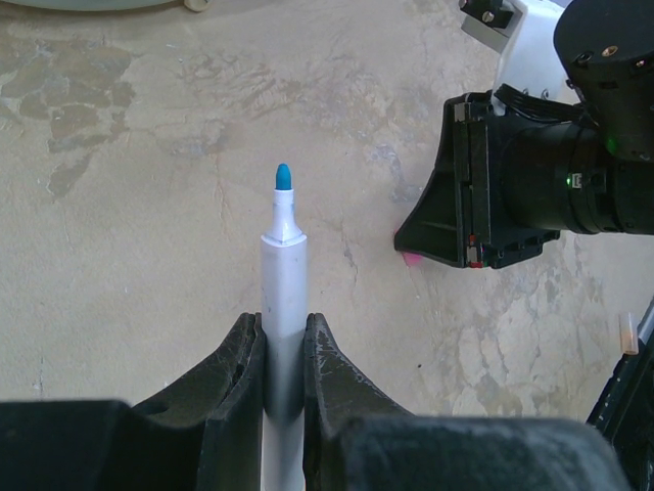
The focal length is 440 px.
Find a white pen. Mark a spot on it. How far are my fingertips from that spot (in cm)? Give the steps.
Where the fingertips would meet: pixel (288, 321), depth ≈ 14.8 cm
White pen: pixel (284, 240), depth ≈ 11.4 cm
Forward = object depth − fingertip depth = 11.4 − 14.8 = -3.4 cm
Right of the fingertips ≈ 0.1 cm
Down from the fingertips ≈ -2.6 cm
Distance = √(forward² + right² + down²) = √((-3.4)² + 0.1² + (-2.6)²) = 4.3 cm
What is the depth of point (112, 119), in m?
0.279
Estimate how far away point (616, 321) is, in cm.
42.6
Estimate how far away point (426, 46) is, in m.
0.437
